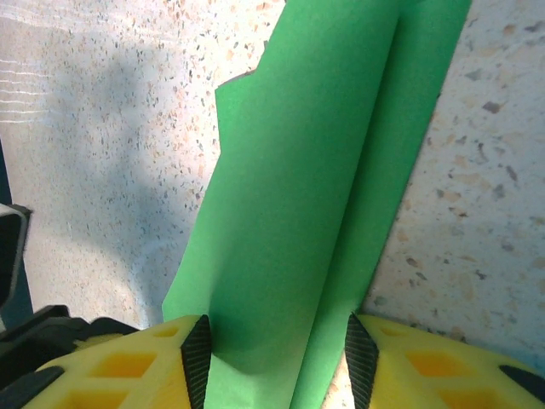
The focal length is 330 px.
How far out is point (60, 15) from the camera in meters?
0.237

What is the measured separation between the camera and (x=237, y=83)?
11.5 cm

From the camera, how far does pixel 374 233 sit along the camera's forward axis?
0.084 m

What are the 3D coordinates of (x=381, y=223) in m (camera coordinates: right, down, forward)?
(0.027, 0.004, 0.083)

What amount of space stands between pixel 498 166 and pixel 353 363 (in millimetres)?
59

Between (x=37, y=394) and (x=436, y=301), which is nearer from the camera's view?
(x=37, y=394)

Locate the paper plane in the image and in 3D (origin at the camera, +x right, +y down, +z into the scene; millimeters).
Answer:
[315,170], at (10, -9, 77)

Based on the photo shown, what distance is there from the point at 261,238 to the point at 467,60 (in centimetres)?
5.8

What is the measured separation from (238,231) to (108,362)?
0.129 ft

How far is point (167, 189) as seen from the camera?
16.3 cm

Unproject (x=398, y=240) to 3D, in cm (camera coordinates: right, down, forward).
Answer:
(3.1, 0.8, 8.3)

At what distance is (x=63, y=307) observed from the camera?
0.174 metres

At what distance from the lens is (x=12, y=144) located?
18.35 inches

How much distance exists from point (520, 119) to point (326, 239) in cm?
4.6

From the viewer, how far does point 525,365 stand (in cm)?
6.6

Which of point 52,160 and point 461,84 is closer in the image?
point 461,84

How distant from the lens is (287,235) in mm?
81

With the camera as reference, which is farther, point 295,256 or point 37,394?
point 295,256
